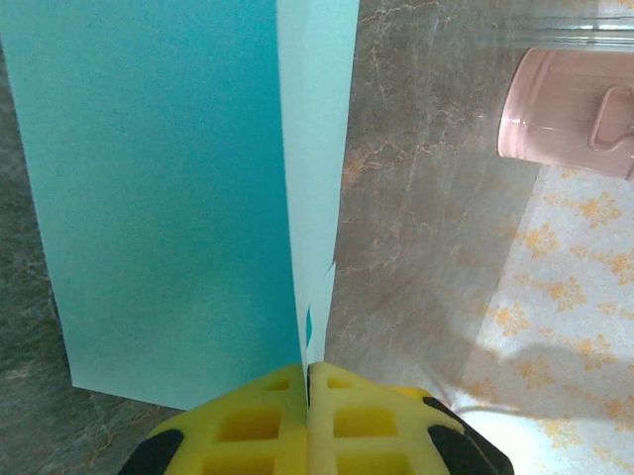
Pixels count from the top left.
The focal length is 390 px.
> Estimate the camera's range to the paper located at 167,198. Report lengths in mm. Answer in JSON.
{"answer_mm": 76}
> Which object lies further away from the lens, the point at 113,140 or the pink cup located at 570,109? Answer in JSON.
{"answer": "pink cup located at 570,109"}
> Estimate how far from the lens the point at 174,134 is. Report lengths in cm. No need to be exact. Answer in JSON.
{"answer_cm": 7}
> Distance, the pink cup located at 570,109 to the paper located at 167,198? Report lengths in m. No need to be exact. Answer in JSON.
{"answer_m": 0.31}
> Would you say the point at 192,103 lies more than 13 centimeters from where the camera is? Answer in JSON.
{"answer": false}
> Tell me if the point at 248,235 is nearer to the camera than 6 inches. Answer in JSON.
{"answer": true}
